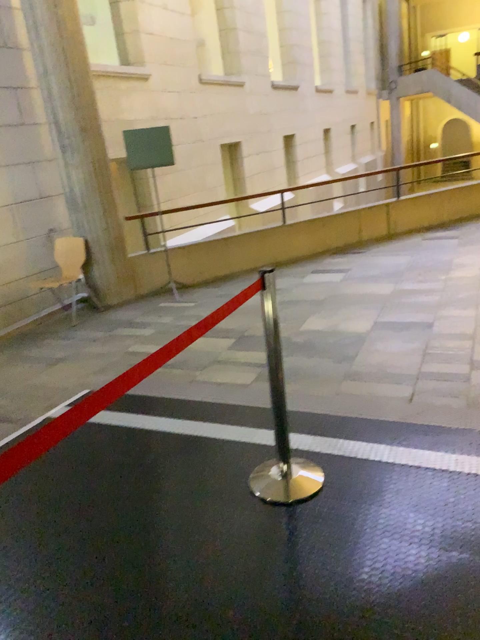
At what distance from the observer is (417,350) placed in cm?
382

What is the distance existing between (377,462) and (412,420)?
48 cm

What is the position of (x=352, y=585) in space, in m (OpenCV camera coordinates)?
(0.39, 0.93, 1.82)

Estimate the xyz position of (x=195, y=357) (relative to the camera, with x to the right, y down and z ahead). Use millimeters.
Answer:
(-349, 354, 4230)

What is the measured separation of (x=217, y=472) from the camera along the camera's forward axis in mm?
2605

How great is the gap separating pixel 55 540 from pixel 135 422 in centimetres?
106

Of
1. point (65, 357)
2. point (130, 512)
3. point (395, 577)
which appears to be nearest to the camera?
point (395, 577)

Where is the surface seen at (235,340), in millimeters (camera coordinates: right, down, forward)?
(-33, 229, 4504)

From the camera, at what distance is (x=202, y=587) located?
6.18 ft

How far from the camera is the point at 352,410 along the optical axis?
3.11 m

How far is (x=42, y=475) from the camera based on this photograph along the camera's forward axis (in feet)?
8.96

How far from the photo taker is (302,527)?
215 centimetres

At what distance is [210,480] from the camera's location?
2.55 metres

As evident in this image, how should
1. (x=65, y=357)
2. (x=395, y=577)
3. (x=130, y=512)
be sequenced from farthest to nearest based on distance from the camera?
(x=65, y=357) → (x=130, y=512) → (x=395, y=577)

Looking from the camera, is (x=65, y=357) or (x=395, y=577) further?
(x=65, y=357)

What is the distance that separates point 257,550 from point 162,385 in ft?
5.83

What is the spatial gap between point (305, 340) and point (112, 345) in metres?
1.68

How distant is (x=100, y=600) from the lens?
1875mm

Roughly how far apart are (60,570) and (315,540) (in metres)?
0.99

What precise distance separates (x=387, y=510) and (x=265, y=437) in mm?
890

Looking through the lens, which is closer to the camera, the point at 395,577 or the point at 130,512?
the point at 395,577

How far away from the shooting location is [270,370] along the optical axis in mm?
2287
